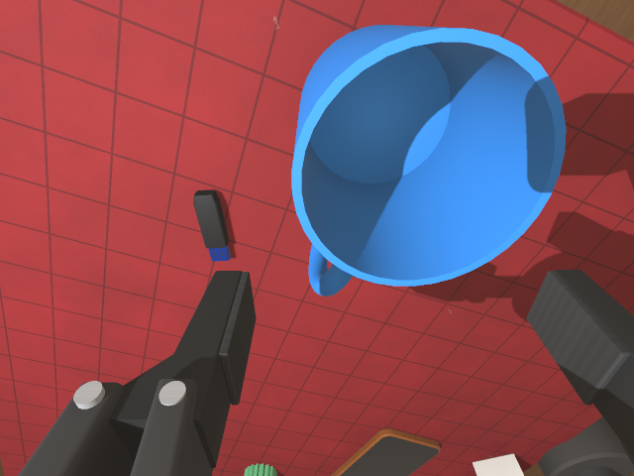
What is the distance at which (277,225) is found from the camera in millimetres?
222

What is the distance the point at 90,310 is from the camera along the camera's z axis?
25.9 centimetres

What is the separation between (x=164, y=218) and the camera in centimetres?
21.8

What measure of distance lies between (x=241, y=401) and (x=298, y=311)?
0.421 ft

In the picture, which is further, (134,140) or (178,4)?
(134,140)

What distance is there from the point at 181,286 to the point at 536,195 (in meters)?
0.223

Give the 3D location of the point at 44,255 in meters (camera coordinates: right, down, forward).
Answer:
(-0.185, 0.012, 0.232)

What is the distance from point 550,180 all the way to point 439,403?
28.9 cm

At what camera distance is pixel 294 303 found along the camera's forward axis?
25.9 centimetres

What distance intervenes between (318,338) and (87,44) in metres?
0.238

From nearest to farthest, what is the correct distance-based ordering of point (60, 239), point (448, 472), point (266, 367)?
point (60, 239), point (266, 367), point (448, 472)

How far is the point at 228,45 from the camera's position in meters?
0.168

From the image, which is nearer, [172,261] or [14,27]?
[14,27]

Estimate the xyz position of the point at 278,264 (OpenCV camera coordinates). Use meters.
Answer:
(-0.027, 0.018, 0.239)

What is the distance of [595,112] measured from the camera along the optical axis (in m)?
0.188

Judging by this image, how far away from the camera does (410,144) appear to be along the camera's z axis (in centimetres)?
19.1

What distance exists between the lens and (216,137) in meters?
0.191

